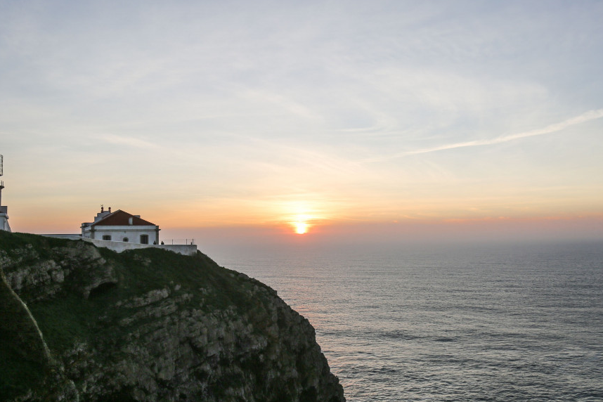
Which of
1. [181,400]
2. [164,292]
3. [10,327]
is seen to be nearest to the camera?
[10,327]

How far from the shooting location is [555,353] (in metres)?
72.0

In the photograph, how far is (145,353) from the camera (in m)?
30.5

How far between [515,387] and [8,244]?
61592 millimetres

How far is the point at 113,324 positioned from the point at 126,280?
623cm

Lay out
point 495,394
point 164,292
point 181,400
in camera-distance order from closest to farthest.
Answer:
point 181,400 < point 164,292 < point 495,394

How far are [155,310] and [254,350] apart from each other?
993 cm

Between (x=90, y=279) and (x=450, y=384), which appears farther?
(x=450, y=384)

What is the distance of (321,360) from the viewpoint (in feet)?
152

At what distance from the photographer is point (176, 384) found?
31153 mm

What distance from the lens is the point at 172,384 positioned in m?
30.9

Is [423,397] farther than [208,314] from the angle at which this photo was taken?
Yes

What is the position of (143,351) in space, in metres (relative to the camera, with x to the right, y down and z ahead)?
(-11.22, 10.65, 30.58)

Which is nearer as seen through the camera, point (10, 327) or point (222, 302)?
point (10, 327)

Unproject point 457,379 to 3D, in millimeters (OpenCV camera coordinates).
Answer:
(22266, 25690, 62701)

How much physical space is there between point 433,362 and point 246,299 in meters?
40.6

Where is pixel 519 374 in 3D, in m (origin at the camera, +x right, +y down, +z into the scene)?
(31.65, 25.40, 63.87)

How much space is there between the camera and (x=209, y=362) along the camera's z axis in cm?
3453

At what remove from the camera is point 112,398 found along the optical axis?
2705 centimetres

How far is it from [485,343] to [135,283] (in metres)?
65.2

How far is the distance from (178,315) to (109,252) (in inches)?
394

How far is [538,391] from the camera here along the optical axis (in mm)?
57960

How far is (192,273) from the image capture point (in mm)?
43776
